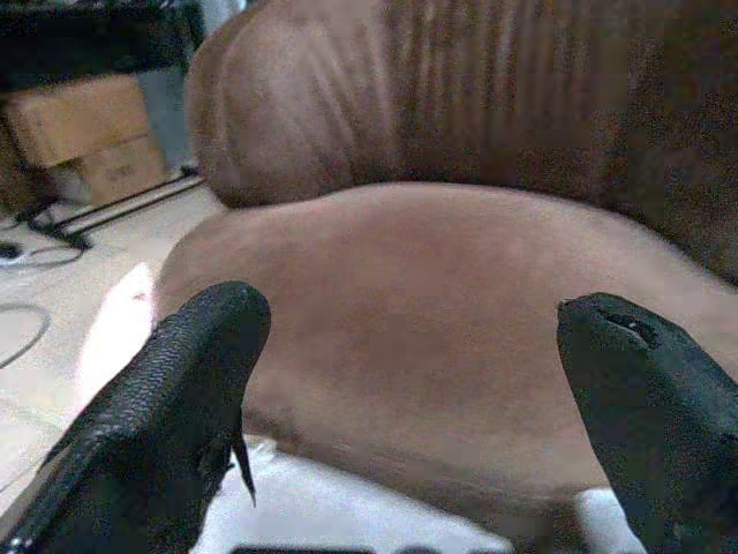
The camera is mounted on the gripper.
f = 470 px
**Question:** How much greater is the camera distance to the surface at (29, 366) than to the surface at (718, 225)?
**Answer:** 54.6 cm.

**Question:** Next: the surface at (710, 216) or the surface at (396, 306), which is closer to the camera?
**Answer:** The surface at (396, 306).

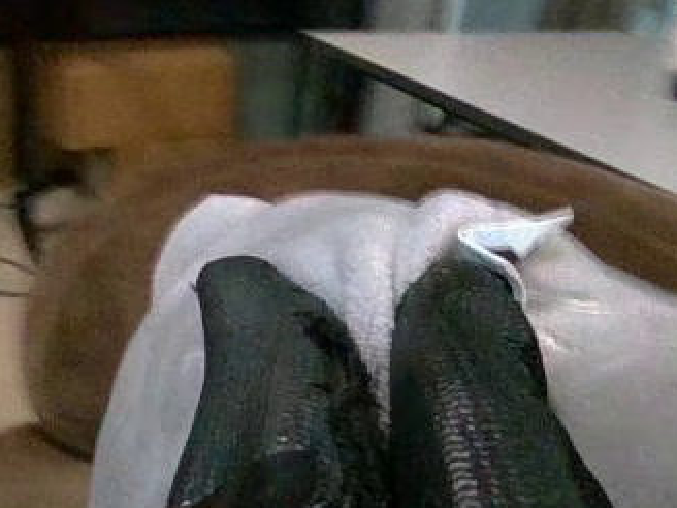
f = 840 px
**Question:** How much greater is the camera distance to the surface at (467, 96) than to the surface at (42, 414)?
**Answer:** 13.4 cm.

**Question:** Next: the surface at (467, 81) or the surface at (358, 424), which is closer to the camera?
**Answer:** The surface at (358, 424).

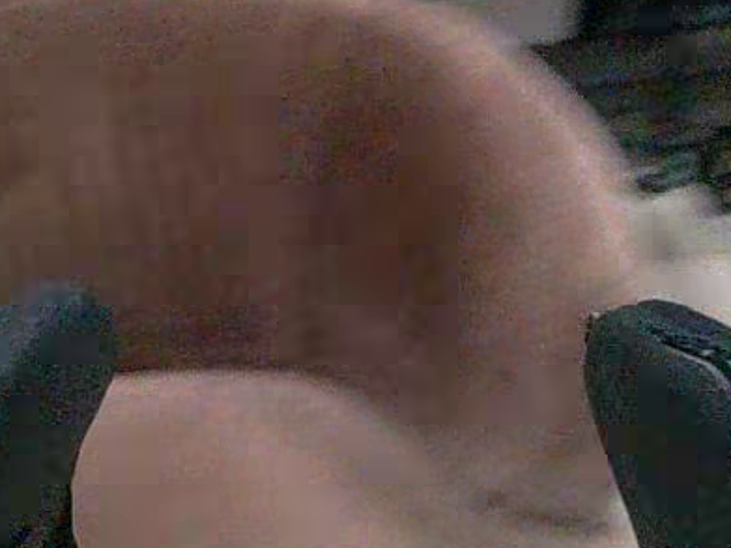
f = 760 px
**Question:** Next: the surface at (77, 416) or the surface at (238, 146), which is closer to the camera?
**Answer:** The surface at (77, 416).

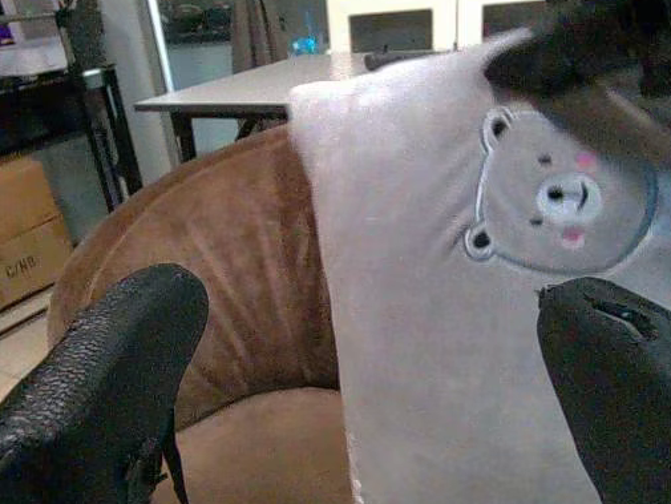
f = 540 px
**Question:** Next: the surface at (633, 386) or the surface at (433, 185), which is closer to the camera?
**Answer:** The surface at (633, 386).

